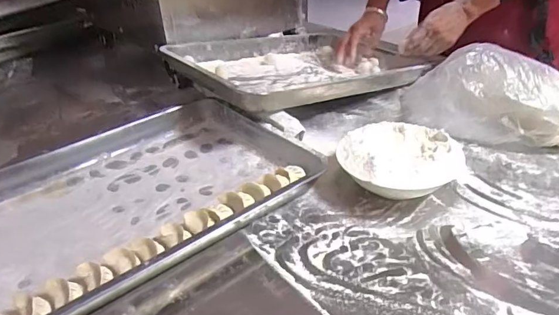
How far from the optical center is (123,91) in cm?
102.4

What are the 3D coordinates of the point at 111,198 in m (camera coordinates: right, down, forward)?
(-0.253, 0.061, 0.670)

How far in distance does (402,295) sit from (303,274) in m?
0.11

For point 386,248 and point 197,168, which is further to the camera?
point 197,168

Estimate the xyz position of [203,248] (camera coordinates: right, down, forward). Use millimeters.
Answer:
(-96, 115, 565)

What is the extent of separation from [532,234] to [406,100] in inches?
16.56

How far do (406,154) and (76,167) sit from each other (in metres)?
0.53

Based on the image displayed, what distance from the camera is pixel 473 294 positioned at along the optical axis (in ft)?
1.55

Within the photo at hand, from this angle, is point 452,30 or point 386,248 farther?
point 452,30

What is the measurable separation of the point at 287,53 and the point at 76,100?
1.688ft

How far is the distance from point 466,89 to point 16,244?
2.222ft

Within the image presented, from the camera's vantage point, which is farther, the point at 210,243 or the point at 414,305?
the point at 210,243

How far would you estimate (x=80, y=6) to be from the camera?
1347 mm

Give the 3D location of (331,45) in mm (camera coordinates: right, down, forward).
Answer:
(137, -296, 1180)

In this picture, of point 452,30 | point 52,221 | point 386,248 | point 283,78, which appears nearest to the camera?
point 386,248

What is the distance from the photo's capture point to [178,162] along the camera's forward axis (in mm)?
751

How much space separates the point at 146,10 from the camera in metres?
1.16

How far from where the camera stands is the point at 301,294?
491 millimetres

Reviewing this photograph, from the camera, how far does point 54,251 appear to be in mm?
584

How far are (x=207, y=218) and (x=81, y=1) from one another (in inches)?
41.49

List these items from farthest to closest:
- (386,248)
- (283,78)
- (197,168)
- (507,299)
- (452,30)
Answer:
(283,78) → (452,30) → (197,168) → (386,248) → (507,299)

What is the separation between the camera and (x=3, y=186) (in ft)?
2.22

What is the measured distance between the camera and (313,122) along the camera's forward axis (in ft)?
2.77
